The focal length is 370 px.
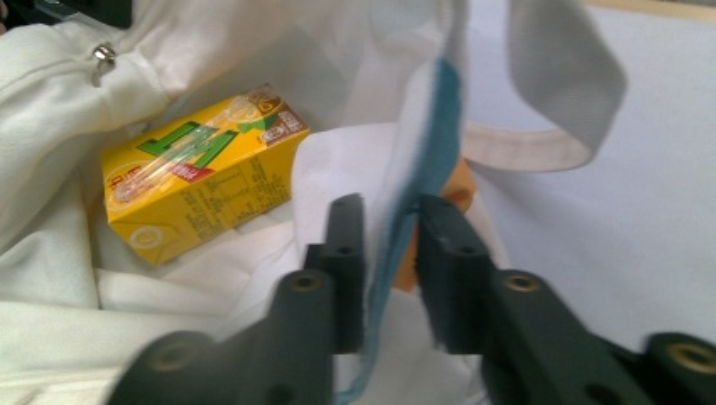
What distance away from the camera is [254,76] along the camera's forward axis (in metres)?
0.24

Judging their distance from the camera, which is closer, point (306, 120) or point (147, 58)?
point (147, 58)

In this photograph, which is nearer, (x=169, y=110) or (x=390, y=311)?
(x=390, y=311)

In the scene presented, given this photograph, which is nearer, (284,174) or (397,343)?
(397,343)

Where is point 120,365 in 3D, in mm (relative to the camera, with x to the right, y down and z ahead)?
(-97, 67, 150)

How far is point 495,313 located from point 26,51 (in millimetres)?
244

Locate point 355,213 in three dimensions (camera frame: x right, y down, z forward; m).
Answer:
(-0.001, 0.003, 0.096)

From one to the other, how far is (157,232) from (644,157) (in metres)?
0.26

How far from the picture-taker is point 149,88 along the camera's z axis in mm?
200

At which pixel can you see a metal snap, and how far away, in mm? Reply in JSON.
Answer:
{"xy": [103, 56], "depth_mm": 199}

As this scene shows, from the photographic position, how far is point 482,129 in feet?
0.69

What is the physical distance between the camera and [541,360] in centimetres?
5.0

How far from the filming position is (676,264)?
160 mm

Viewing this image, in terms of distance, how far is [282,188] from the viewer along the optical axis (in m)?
0.21

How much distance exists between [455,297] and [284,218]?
0.477ft

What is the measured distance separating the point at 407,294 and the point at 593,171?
129mm

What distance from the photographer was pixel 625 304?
153 mm

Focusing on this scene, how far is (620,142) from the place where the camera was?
0.684ft
